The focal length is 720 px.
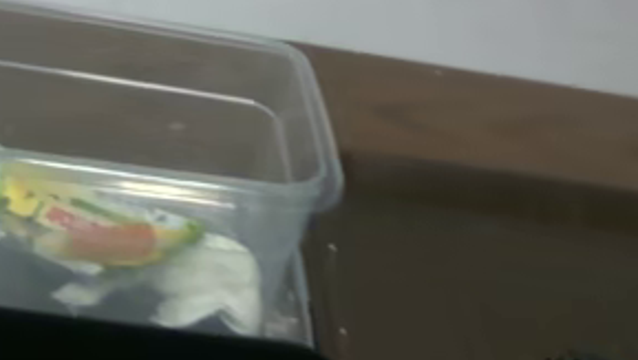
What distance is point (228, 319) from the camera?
0.287m

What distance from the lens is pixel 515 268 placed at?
42.0 cm

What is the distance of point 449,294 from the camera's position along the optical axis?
15.11 inches

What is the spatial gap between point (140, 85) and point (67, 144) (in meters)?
0.056

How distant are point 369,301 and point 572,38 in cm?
38.9

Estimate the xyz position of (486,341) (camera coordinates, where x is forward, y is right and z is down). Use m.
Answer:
(0.363, 0.078, 0.077)

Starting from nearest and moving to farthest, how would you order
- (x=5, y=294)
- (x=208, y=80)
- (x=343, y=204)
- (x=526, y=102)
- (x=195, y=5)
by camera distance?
(x=5, y=294)
(x=208, y=80)
(x=343, y=204)
(x=195, y=5)
(x=526, y=102)

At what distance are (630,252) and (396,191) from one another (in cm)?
14.5

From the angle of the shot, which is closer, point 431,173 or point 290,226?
point 290,226

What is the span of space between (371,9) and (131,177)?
407 mm

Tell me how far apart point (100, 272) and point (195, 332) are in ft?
0.148

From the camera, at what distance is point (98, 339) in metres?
0.261

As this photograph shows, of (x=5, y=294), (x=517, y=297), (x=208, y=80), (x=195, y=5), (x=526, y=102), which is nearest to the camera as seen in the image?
(x=5, y=294)

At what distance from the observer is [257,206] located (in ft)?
0.802

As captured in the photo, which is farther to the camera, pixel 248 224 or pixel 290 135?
pixel 290 135

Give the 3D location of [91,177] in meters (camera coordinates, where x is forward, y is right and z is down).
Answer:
(0.236, -0.078, -0.001)

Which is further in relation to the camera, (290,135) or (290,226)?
(290,135)

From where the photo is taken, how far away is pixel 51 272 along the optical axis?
0.269 meters

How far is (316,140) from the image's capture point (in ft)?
0.920

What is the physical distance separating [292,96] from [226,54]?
0.143 ft

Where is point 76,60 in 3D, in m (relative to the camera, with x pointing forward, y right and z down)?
(0.343, -0.122, -0.059)

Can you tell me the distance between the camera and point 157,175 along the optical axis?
0.239 metres

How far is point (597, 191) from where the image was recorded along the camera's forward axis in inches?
19.65
